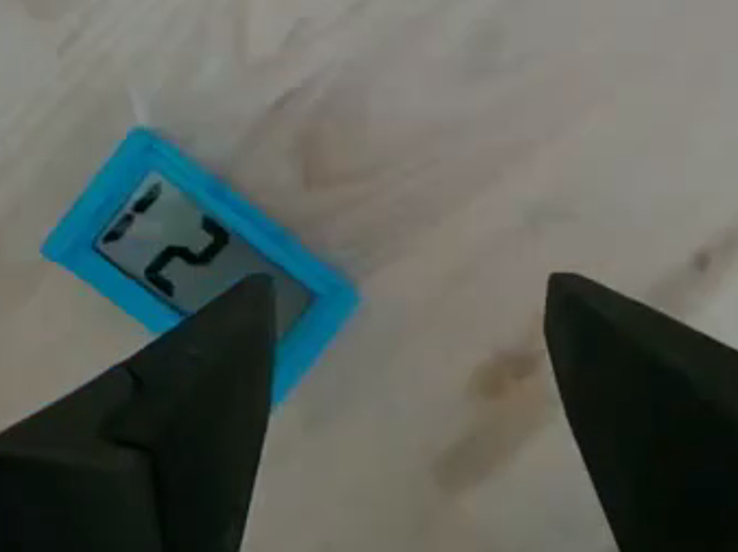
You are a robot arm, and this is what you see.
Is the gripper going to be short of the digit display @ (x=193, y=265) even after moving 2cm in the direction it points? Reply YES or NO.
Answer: YES
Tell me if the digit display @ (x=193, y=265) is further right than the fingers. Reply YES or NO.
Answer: NO
